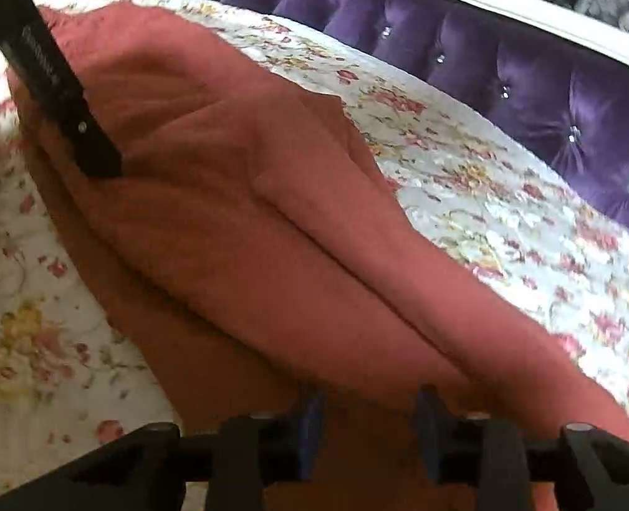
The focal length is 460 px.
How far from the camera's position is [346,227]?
0.234 meters

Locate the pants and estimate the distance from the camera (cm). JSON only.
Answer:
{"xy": [243, 230], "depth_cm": 23.1}

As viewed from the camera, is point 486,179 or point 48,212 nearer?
point 48,212

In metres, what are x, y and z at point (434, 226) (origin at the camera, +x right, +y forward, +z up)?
(0.082, 0.314, 0.020)

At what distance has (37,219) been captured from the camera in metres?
0.229

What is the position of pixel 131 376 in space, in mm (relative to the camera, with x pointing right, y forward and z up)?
(-75, 175, -47)

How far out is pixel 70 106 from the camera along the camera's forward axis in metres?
0.206

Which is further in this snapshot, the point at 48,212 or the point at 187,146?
the point at 187,146

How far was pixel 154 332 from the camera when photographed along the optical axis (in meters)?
0.189

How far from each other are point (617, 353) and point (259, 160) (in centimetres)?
26.2

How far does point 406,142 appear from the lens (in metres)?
0.407

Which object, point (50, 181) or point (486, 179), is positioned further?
point (486, 179)

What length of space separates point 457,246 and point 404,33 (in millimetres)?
430

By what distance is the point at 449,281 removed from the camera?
0.706ft

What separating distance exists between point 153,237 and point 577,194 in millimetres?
448

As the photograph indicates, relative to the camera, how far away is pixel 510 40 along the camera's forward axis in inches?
19.71

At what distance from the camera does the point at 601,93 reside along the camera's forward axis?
43.4cm

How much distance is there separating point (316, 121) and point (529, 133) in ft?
1.067
